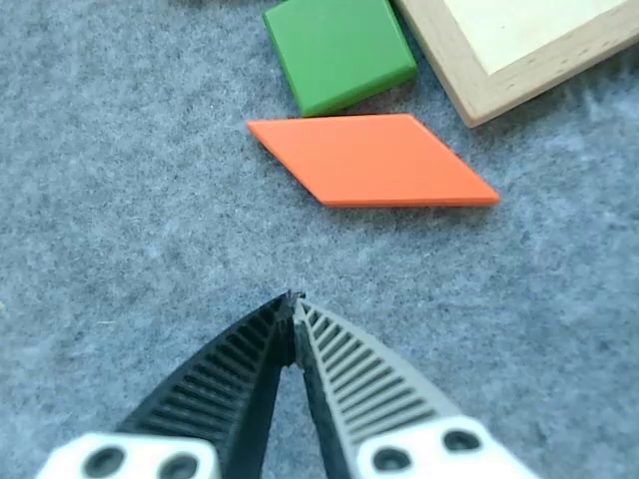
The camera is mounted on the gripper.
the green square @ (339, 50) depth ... 12.8 centimeters
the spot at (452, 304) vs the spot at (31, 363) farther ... The spot at (31, 363)
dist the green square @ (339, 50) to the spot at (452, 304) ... 7.9 centimeters
